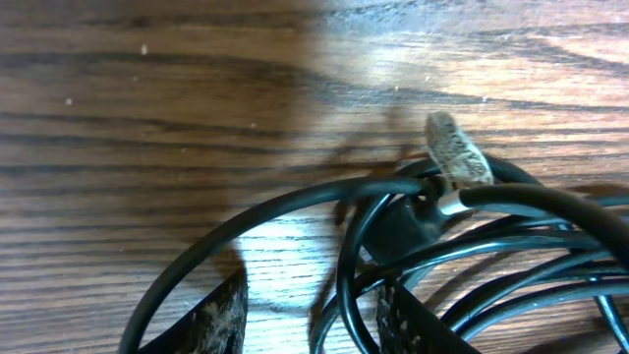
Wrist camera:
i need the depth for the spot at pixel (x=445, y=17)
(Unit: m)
approx. 0.070 m
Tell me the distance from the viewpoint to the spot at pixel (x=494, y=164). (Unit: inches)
approx. 3.4 in
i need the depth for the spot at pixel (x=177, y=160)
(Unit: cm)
approx. 7.5 cm
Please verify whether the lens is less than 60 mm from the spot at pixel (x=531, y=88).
no
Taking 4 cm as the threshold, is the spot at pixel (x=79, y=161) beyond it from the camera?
yes
